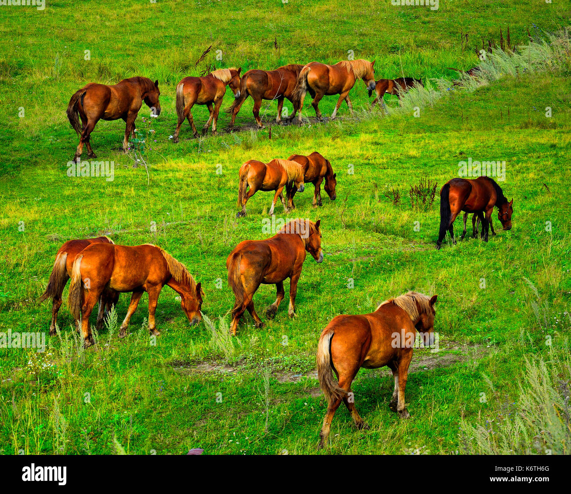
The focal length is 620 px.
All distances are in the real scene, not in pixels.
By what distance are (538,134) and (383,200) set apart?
890 cm

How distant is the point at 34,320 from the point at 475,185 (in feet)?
30.4

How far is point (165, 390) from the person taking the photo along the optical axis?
26.3ft

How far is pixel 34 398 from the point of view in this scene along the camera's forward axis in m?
7.66

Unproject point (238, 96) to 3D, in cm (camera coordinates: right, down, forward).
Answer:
(-189, -608, 2489)

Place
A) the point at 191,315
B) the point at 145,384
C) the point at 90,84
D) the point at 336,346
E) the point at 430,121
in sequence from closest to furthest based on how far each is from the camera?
1. the point at 336,346
2. the point at 145,384
3. the point at 191,315
4. the point at 90,84
5. the point at 430,121

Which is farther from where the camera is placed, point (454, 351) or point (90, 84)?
point (90, 84)

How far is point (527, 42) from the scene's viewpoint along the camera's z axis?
3416cm

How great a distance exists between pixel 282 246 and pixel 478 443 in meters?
5.03

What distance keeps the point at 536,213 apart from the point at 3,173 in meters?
16.0

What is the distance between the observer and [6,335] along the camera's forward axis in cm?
966

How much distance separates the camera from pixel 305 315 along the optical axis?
34.5 feet

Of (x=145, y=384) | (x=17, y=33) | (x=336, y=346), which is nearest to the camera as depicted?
(x=336, y=346)

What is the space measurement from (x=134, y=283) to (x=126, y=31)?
29451mm

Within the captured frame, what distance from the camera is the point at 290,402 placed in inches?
304

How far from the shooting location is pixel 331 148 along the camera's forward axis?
21719 mm

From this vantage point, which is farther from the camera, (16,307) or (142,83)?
(142,83)

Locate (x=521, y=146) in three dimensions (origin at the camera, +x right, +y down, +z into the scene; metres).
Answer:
(8.04, -3.41, 20.95)

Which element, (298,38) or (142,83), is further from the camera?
(298,38)

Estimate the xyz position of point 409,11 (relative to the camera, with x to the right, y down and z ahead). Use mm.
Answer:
(8314, -15804, 41219)

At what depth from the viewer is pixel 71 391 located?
786cm

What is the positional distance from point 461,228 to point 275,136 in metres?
10.2

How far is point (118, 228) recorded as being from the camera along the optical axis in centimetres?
1494
